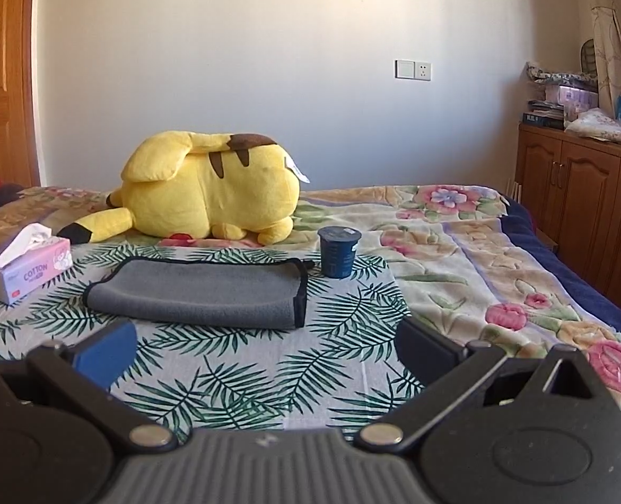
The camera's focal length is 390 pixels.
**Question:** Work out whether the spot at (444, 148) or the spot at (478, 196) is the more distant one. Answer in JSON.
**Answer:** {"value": "spot at (444, 148)"}

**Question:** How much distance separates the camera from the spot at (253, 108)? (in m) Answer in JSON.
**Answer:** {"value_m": 1.70}

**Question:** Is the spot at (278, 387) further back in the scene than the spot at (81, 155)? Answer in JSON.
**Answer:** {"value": false}

